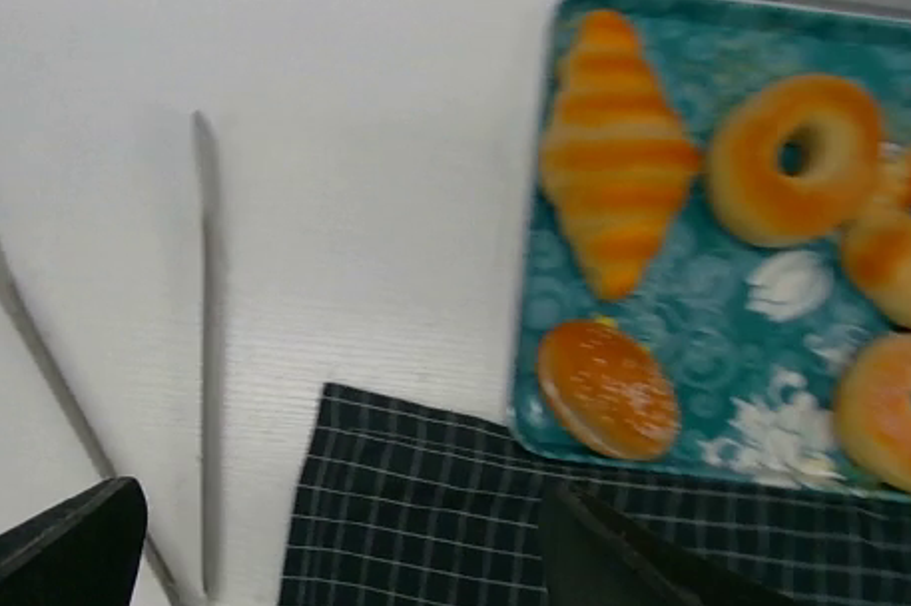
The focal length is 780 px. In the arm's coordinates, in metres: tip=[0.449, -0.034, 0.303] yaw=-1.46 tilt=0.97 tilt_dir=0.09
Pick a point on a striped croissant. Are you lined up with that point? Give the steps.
Striped croissant: pixel (612, 150)
Spot straight below the gripper: (342, 480)
Error right in the image ≈ 0.134 m
Error up in the image ≈ 0.167 m
Image right, in the arm's axes = (cos(yaw), sin(yaw)) = (cos(-1.46), sin(-1.46)) = (0.111, -0.994)
Image up, in the arm's axes = (-sin(yaw), cos(yaw)) = (0.994, 0.111)
Move = error right × image right + error up × image up = 0.134 × (0.111, -0.994) + 0.167 × (0.994, 0.111) = (0.181, -0.115) m
Target = tip + move = (0.449, -0.034) + (0.181, -0.115) = (0.630, -0.149) m
Length of the move = √(0.181² + (-0.115)²) = 0.214 m
Lined up (within 0.02 m)? 0.214 ≥ 0.02, so no
